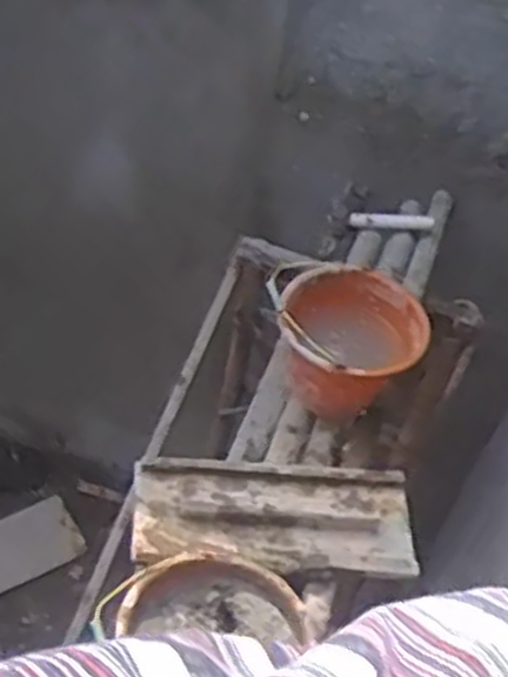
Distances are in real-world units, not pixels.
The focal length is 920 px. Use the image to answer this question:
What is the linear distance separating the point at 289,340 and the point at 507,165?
86.6cm

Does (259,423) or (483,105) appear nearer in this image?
(259,423)

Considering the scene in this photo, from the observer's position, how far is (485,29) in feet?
7.19

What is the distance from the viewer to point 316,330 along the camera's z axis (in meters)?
1.83

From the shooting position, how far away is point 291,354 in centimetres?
191.0

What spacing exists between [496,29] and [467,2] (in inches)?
3.47

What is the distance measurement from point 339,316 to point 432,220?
0.52 meters

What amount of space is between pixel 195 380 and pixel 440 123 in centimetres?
89.0

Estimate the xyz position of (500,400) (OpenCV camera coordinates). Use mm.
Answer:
(710, 184, 2746)

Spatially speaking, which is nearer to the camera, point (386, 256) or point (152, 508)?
point (152, 508)

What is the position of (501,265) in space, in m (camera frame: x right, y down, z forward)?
(0.652, -0.190, 2.541)

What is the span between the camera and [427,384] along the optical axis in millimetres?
2488

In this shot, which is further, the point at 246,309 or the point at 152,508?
the point at 246,309

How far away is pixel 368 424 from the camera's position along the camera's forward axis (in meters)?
2.02

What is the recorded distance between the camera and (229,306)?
93.64 inches

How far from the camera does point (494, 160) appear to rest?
2378 mm

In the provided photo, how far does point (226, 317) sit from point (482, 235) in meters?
0.71

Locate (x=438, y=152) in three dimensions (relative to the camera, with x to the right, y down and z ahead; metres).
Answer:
(0.467, -0.473, 2.469)

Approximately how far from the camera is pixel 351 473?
1771mm

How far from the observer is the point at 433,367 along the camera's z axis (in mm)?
2378

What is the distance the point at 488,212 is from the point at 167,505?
1229 millimetres
